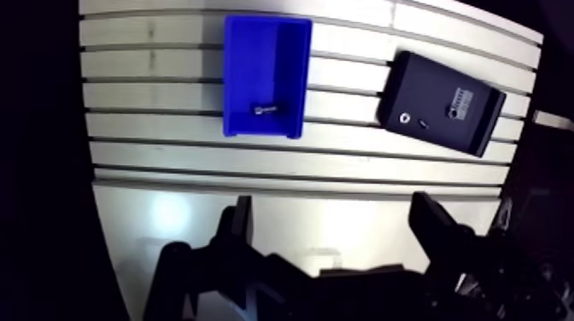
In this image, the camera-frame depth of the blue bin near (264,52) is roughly 43.8 cm.
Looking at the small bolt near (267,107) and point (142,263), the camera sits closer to the small bolt near (267,107).
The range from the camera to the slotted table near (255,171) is 52.2 cm.
